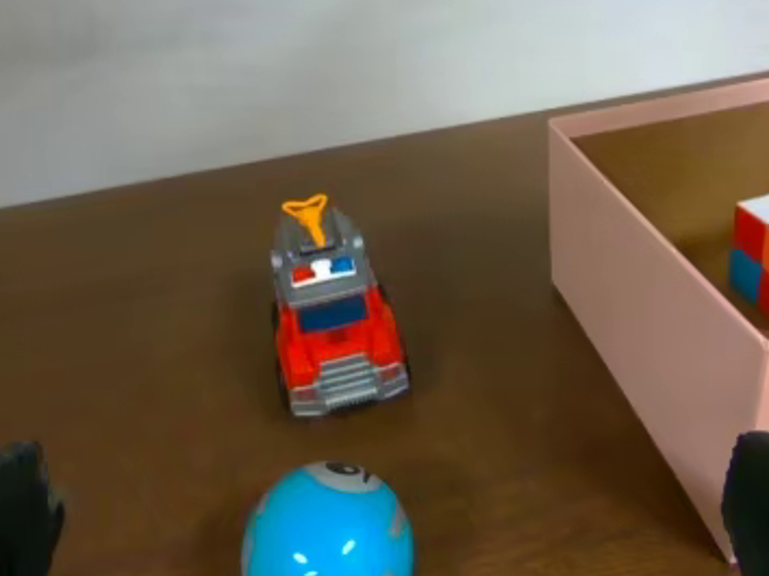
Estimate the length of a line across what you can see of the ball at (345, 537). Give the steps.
Physical size ≈ 5.7 cm
Edges: (244, 537), (411, 537)
Size in pixels = 411 - 244 = 167 px
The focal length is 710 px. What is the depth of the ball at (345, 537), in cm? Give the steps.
Depth = focal length × physical size / size in pixels = 710 × 5.7 / 167 = 24.2 cm
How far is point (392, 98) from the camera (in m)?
0.622
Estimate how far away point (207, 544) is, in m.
0.294
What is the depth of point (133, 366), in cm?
40.4
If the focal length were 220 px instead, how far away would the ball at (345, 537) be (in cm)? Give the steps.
Depth = focal length × physical size / size in pixels = 220 × 5.7 / 167 = 7.5 cm
